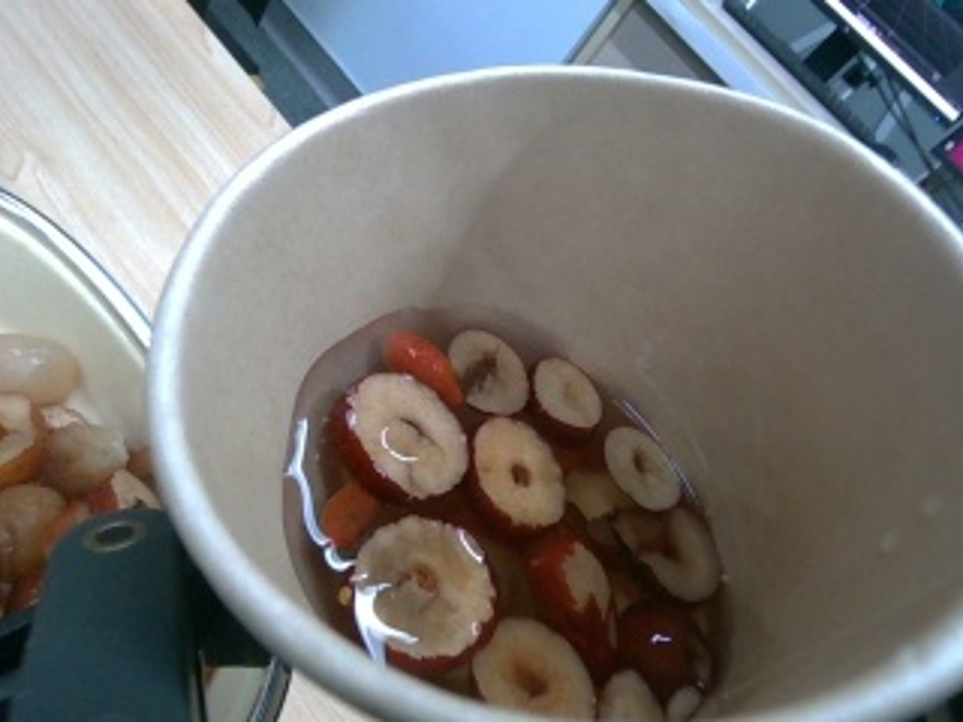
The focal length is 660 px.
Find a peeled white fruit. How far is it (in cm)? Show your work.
Pixel: (25, 365)
Edge pixels: (17, 391), (19, 334)
Size in pixels = √((19 − 17)² + (391 − 334)²) = 57 px
Physical size ≈ 1.2 cm
Depth = focal length × physical size ÷ size in pixels = 660 × 1.2 ÷ 57 = 13.9 cm
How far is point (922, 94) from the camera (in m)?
1.414
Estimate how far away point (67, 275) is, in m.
0.134
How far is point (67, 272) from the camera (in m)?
0.134
